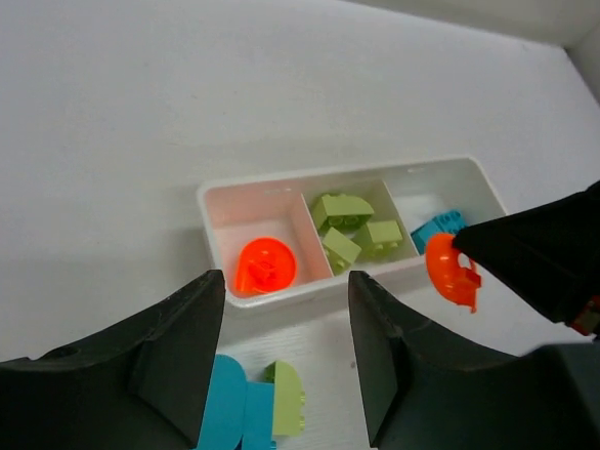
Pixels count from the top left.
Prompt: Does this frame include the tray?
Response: Yes.

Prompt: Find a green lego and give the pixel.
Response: x=287, y=399

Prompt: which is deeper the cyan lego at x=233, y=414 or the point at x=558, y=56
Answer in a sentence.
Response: The point at x=558, y=56 is further.

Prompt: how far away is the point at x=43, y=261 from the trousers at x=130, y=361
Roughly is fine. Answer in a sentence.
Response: I can't spot any trousers.

